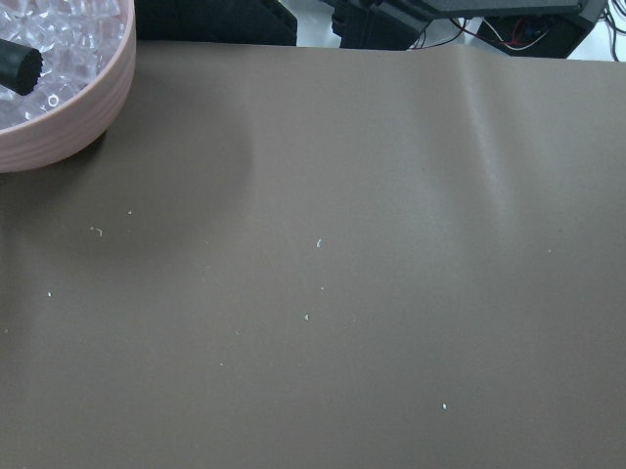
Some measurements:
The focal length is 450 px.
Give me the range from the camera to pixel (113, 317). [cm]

31.6

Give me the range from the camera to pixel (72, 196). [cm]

34.7

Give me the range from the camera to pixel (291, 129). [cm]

39.3

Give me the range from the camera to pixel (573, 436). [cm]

31.9

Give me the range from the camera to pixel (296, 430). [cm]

30.1

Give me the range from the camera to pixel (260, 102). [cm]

40.1

